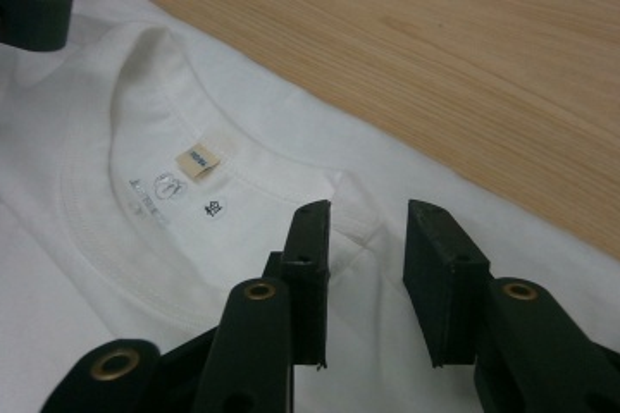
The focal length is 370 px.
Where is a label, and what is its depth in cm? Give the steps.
Position in the image: (197, 160)
Endpoints: (185, 171), (209, 151)
Apparent size = √((209 − 185)² + (171 − 151)²) = 31 px
True size ≈ 1.2 cm
Depth = focal length × true size / apparent size = 370 × 1.2 / 31 = 14.3 cm
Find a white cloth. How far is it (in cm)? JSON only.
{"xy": [92, 110], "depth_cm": 16.7}
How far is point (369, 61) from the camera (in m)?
0.180
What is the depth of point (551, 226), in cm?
12.3
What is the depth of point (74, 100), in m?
0.169
